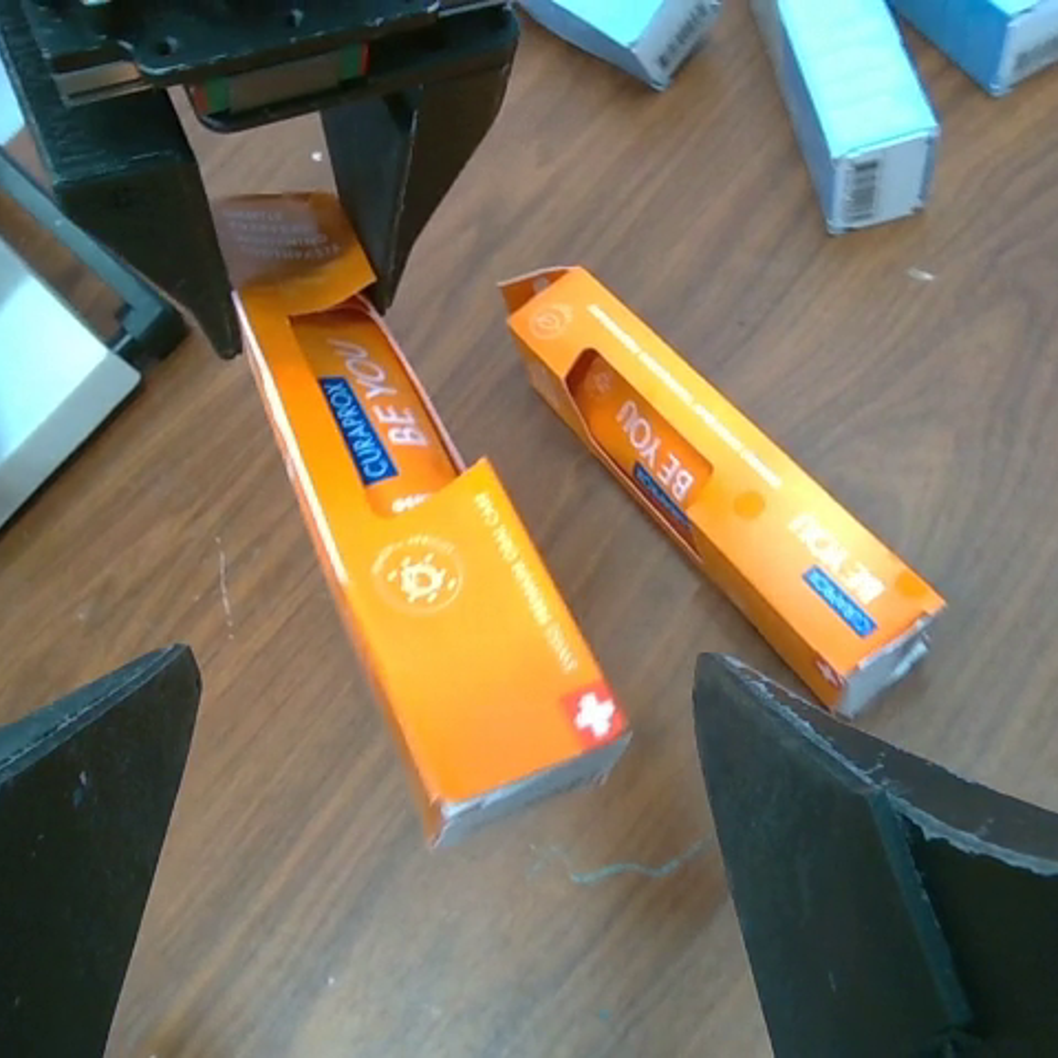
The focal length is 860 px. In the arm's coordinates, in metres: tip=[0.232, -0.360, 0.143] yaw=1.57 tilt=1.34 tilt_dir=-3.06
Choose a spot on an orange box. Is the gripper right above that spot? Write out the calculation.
Orange box: pixel (816, 583)
Where the gripper would land: (442, 677)
Error right in the picture ≈ 0.068 m
Error up in the picture ≈ 0.046 m
Picture right, in the arm's axes = (cos(yaw), sin(yaw)) = (cos(1.57), sin(1.57)) = (0.001, 1.000)
Picture up, in the arm's axes = (-sin(yaw), cos(yaw)) = (-1.000, 0.001)
Move = error right × picture right + error up × picture up = 0.068 × (0.001, 1.000) + 0.046 × (-1.000, 0.001) = (-0.046, 0.068) m
Target = tip + move = (0.232, -0.360) + (-0.046, 0.068) = (0.186, -0.292) m
Distance to move = √((-0.046)² + 0.068²) = 0.082 m
Lined up (within 0.02 m)? 0.082 ≥ 0.02, so no
